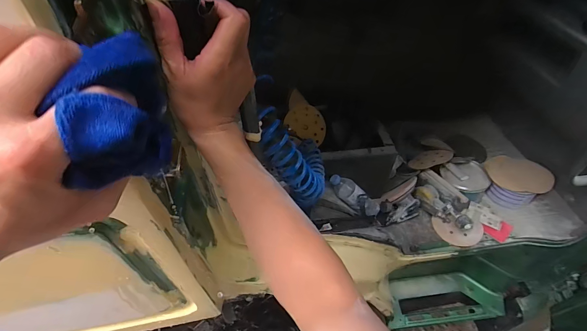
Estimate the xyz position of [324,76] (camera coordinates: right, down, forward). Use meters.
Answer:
(0.112, -0.321, 1.087)

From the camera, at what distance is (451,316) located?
1222 millimetres

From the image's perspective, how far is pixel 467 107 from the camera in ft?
3.368

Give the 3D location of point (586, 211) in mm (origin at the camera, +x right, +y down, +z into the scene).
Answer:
(826, 128, 852)

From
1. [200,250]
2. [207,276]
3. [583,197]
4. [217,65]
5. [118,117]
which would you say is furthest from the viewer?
[583,197]

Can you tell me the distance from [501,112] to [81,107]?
1210mm

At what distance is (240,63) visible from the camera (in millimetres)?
294

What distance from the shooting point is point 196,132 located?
314 mm

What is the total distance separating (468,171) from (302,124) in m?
0.565

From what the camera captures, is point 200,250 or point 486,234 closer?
point 200,250

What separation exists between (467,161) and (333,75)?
53.7 centimetres

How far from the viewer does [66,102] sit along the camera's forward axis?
0.149 meters

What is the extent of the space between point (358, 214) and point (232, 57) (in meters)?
0.701

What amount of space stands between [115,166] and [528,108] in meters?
1.157

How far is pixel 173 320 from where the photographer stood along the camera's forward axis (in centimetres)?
56.9

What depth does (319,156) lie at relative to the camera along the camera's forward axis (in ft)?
2.653

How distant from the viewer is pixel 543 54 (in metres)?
0.747

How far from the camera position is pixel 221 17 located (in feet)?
0.875

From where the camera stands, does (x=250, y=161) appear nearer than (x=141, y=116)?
No

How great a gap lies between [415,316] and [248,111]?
117.0 cm

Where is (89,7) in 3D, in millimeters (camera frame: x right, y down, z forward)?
(-153, -118, 227)

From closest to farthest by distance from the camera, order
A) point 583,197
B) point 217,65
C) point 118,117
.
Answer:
point 118,117
point 217,65
point 583,197

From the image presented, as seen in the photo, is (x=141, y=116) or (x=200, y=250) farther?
(x=200, y=250)
